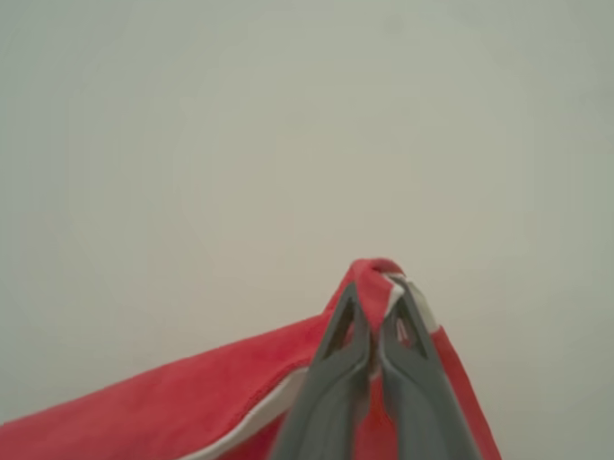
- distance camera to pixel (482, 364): 0.24 meters
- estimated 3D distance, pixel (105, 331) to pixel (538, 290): 0.28 meters
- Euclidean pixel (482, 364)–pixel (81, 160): 0.28 meters
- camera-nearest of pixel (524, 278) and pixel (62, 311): Pixel (524, 278)
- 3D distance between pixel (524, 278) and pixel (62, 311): 0.31 meters
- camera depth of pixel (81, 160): 0.31 meters
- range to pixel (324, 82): 0.25 meters
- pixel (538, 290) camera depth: 0.22 meters
